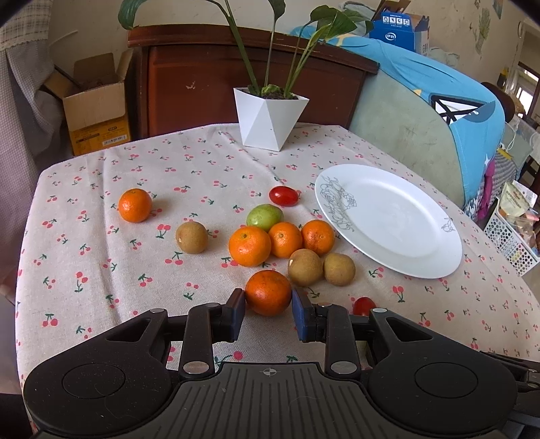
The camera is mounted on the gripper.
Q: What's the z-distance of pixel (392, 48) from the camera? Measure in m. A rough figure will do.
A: Pixel (392, 48) has a depth from the camera of 0.39 meters.
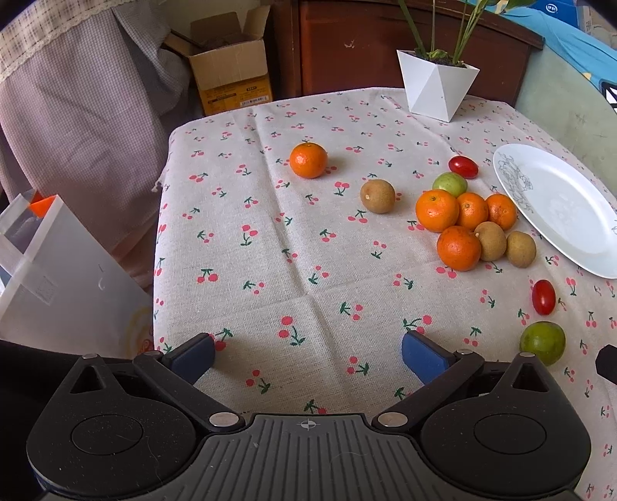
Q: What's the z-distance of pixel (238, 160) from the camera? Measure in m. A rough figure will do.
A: Pixel (238, 160) has a depth from the camera of 0.25 meters.
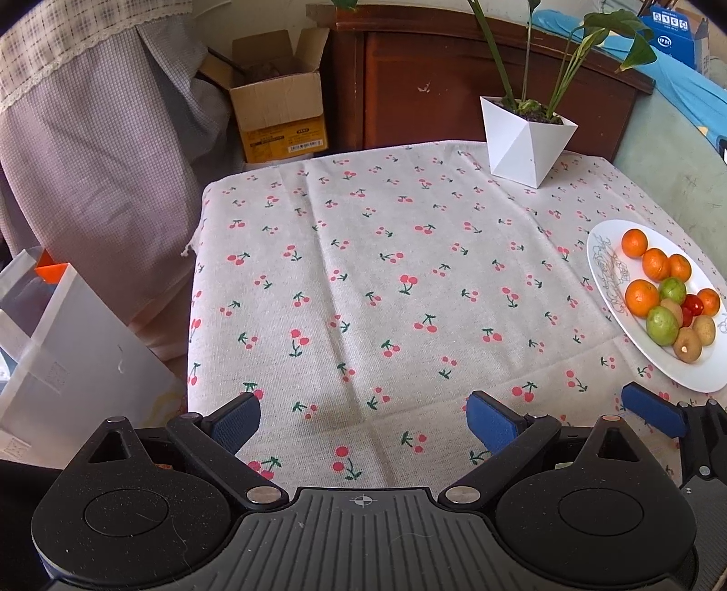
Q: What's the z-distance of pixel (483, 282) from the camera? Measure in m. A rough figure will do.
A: Pixel (483, 282) has a depth from the camera of 0.24 meters.
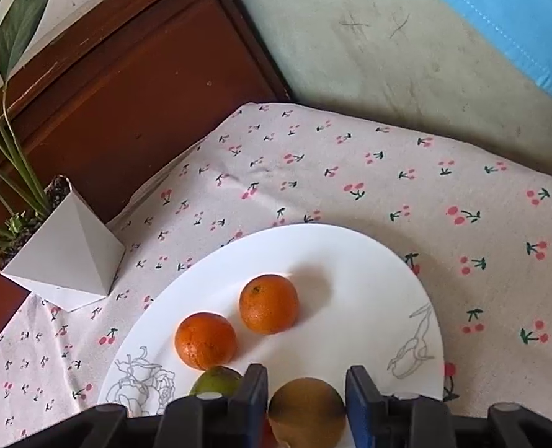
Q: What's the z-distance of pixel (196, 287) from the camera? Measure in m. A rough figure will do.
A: Pixel (196, 287) has a depth from the camera of 0.29 meters.
